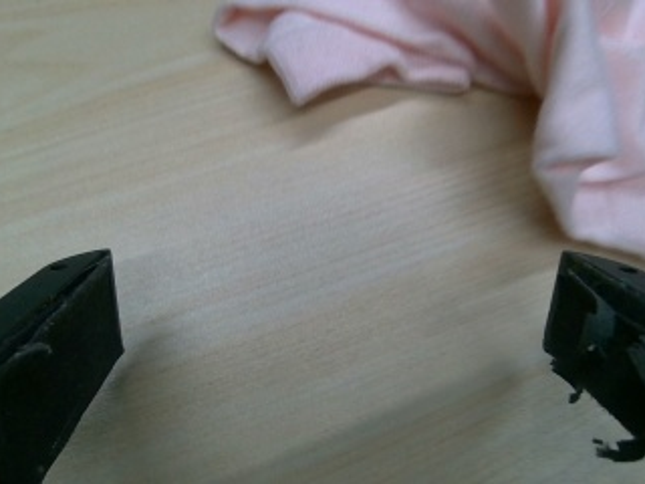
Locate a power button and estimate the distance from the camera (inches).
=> I don't see a power button.
Point to a pink cloth, then give the depth in inches.
=> 571,91, 3.9 inches
